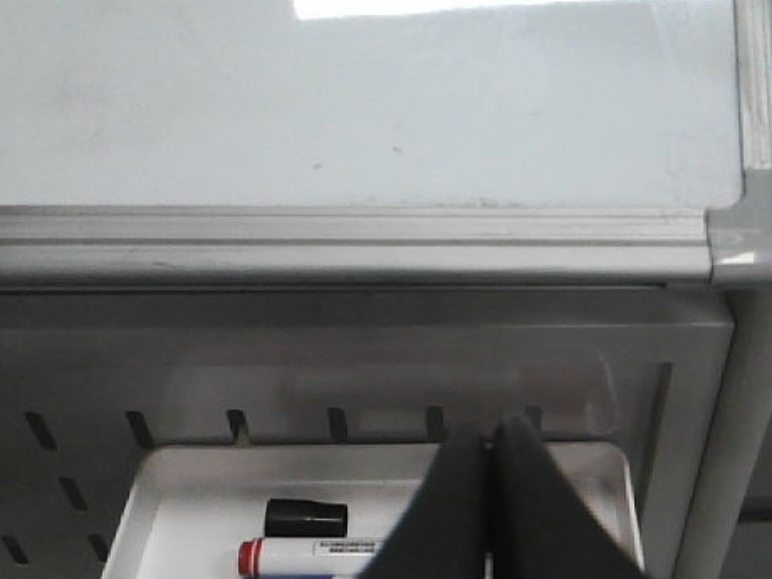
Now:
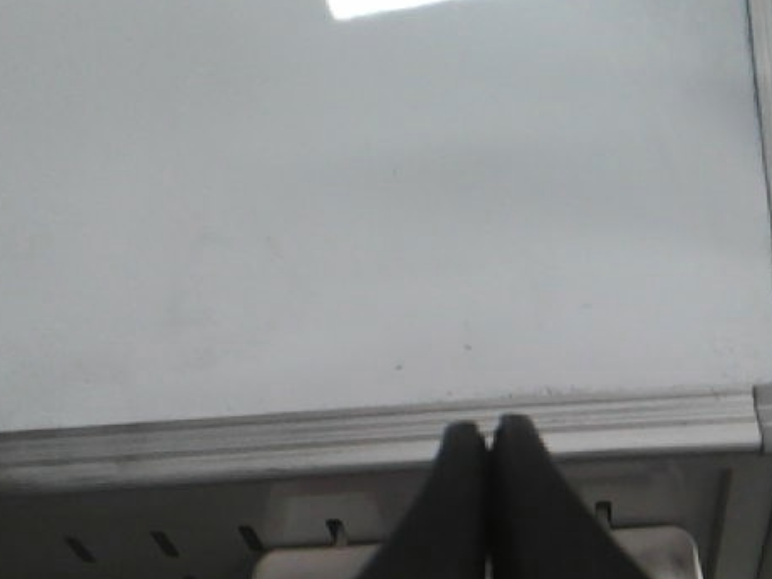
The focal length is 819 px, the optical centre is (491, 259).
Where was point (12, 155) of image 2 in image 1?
out of view
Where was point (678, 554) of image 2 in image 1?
[609, 478]
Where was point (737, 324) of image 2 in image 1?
[693, 144]
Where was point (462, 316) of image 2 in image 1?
[393, 117]
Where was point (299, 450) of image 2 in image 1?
[193, 246]
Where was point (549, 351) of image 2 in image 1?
[487, 160]
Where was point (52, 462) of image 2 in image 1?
out of view
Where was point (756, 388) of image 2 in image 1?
[708, 212]
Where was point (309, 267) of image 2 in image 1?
[225, 53]
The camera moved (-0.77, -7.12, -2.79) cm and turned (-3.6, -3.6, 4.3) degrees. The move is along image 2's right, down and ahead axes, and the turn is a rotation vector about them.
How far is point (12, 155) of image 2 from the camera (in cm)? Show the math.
Same point in image 1: out of view, so can't triangulate
Depth: about 27.3 cm
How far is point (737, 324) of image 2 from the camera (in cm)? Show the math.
Same point in image 1: (693, 144)
Lens distortion: small
Without the rotation = (693, 144) rotated by (3.6, 3.6, -4.3) degrees = (740, 71)
Parallax in y = 71 - 324 = -253 px
Pixels from centre = 71 - 259 = -188 px
Depth = (focal length * move down - pixels from centre * move ahead) / parallax = (819 * (-7.12) - (-188) * (-2.79)) / (-253) = (-5831.28 - 524.52) / (-253) = -6355.8 / (-253) = 25.1 cm
